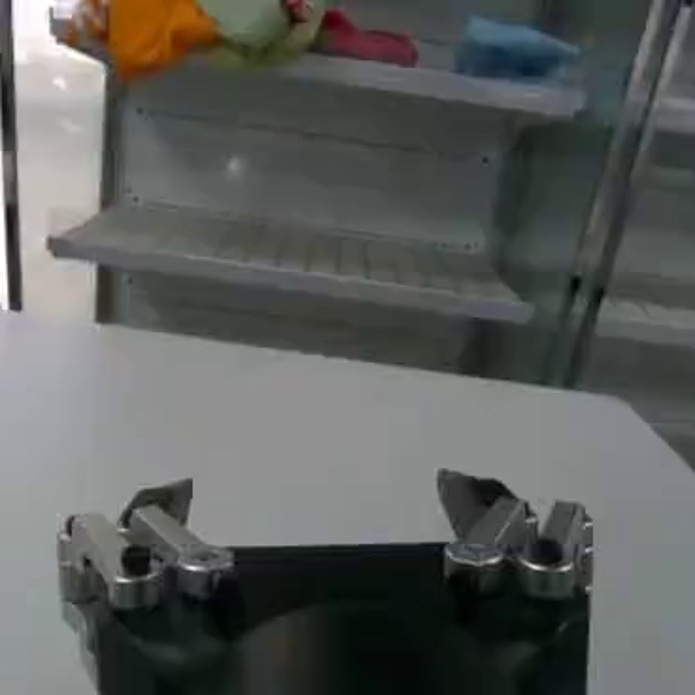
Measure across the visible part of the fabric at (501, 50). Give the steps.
True size ≈ 16.9 cm
Opposite edges: (462, 43), (564, 63)
Apparent size = √((564 − 462)² + (63 − 43)²) = 104 px
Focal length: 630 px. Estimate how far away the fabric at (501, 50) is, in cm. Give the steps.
Depth = focal length × true size / apparent size = 630 × 16.9 / 104 = 102.4 cm
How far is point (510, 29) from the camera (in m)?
0.995
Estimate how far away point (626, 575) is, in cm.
36.6
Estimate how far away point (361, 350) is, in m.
1.525
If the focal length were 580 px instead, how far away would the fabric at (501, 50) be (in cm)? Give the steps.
Depth = focal length × true size / apparent size = 580 × 16.9 / 104 = 94.2 cm
